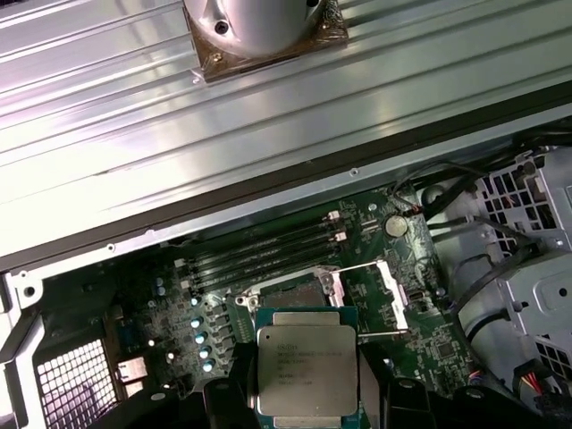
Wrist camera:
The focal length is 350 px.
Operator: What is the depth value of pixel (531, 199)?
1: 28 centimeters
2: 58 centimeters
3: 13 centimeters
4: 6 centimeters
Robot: 1
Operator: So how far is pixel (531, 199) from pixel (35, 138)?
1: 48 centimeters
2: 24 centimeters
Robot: 1
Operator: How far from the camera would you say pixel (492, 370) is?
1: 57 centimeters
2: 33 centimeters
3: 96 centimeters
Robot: 2
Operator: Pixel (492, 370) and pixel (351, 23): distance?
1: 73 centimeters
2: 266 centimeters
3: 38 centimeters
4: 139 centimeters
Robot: 3
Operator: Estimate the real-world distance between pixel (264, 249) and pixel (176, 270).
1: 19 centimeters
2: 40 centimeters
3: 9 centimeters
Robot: 3
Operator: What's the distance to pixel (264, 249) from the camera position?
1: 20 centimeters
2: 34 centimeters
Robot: 2
